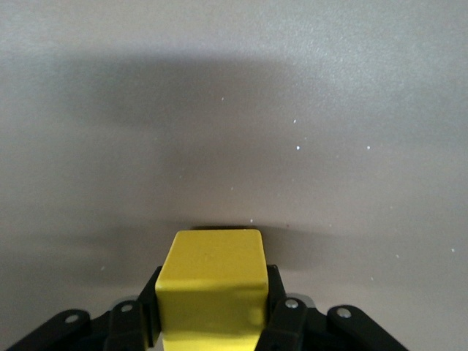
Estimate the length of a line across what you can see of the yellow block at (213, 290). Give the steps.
Actual size ~ 4.7 cm
Edge pixels: (156, 290), (267, 290)
Size in the image = 267 - 156 = 111 px
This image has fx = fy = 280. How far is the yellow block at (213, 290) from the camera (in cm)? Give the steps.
Depth = focal length * actual size / size in the image = 280 * 4.7 / 111 = 11.9 cm
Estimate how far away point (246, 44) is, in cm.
13.8
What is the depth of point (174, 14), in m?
0.14
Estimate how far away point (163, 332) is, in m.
0.13
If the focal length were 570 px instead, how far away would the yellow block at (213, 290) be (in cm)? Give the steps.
Depth = focal length * actual size / size in the image = 570 * 4.7 / 111 = 24.1 cm
